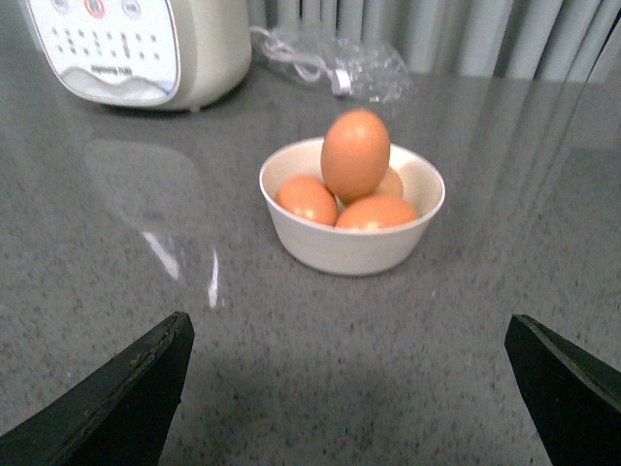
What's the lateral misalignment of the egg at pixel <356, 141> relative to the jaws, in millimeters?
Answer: It's 18 millimeters right.
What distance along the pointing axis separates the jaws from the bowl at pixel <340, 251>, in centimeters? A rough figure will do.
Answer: Estimated 11 centimeters.
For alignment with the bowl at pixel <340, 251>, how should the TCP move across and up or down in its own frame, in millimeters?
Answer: It's 8 millimeters right and 49 millimeters down.
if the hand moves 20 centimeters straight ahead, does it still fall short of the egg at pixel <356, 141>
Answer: no
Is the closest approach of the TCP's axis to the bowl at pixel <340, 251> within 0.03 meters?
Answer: no
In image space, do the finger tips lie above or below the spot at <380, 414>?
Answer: In the picture, the finger tips are above the spot at <380, 414>.
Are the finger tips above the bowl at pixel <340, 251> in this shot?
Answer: No.
